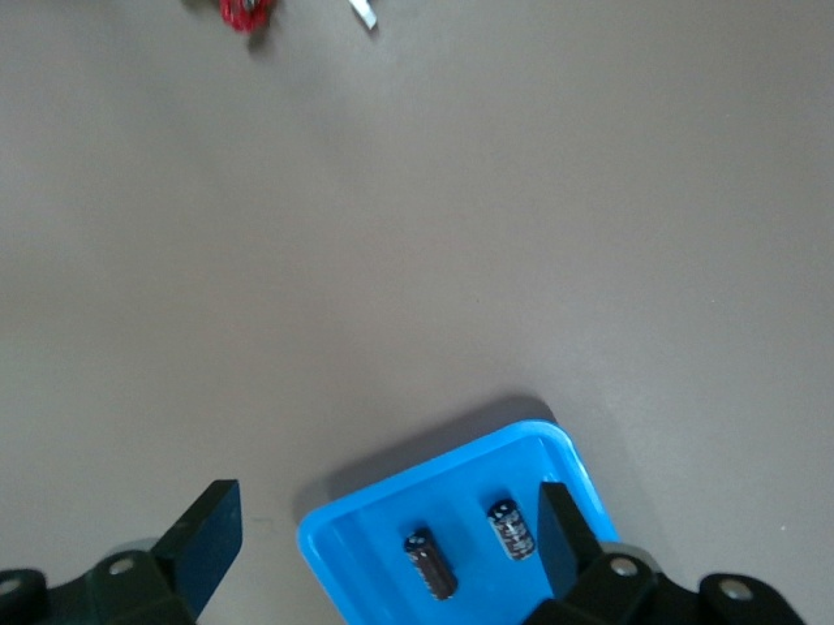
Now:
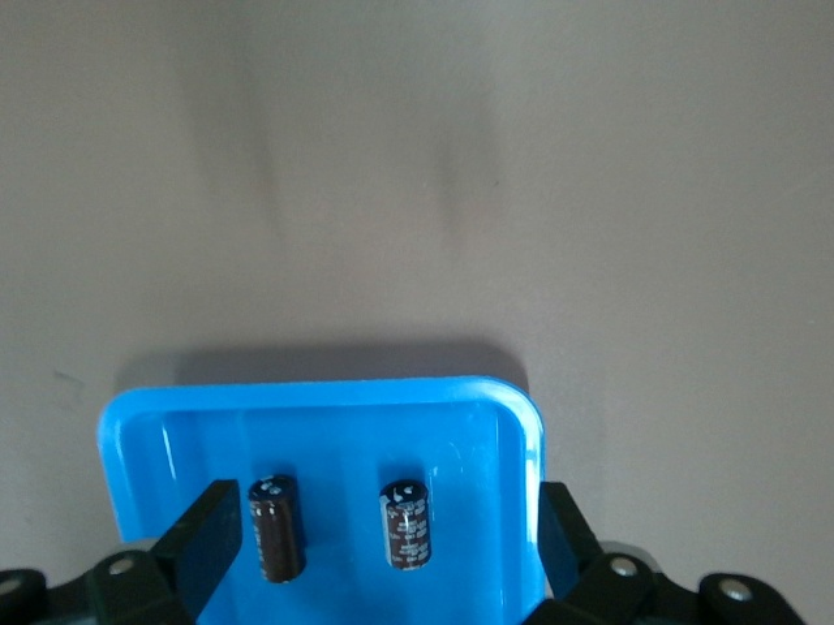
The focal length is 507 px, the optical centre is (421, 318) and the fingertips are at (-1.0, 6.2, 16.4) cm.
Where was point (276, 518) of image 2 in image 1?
[428, 558]
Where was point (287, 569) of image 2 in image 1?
[448, 588]
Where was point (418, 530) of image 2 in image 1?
[520, 530]
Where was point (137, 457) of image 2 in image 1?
[329, 555]
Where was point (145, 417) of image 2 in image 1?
[322, 527]
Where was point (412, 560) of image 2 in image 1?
[524, 551]
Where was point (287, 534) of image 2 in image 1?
[439, 566]
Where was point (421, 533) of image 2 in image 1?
[523, 532]
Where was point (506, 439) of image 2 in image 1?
[553, 455]
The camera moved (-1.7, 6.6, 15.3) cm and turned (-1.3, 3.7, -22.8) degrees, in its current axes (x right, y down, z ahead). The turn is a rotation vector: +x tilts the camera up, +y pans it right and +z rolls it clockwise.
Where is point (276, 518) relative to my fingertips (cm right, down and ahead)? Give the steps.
Match in image 1: (428, 558)
Lens distortion: small
With the camera's turn undone = (428, 558) rotated by (1.3, -3.7, 22.8) degrees = (305, 524)
Parallax in x = 305 - 276 = 29 px
Pixels from centre = 305 - 421 = -116 px
Depth = (focal length · move right - pixels from centre · move ahead) / parallax = (507 · (-1.7) - (-116) · 15.3) / 29 = (-861.9 - (-1774.8)) / 29 = 912.9 / 29 = 31.5 cm
Right of the camera ≈ -9.1 cm
Down from the camera ≈ 12.6 cm
From the fingertips = (right, down, depth) - fingertips = (-9.1, 12.6, 31.5) - (-1.0, 6.2, 16.4) = (-8.1, 6.4, 15.1) cm
If I closed now, would that point be between the fingertips? no
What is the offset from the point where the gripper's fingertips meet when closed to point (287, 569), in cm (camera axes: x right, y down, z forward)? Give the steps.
Match in image 1: (448, 588)
Lens distortion: small
With the camera's turn undone = (448, 588) rotated by (1.3, -3.7, 22.8) degrees = (312, 558)
Parallax in x = 312 - 287 = 25 px
Pixels from centre = 312 - 421 = -109 px
Depth = (focal length · move right - pixels from centre · move ahead) / parallax = (507 · (-1.7) - (-109) · 15.3) / 25 = (-861.9 - (-1667.7)) / 25 = 805.8 / 25 = 32.2 cm
Right of the camera ≈ -8.6 cm
Down from the camera ≈ 16.1 cm
From the fingertips = (right, down, depth) - fingertips = (-8.6, 16.1, 32.2) - (-1.0, 6.2, 16.4) = (-7.6, 9.9, 15.8) cm
If I closed now, would that point be between the fingertips? no
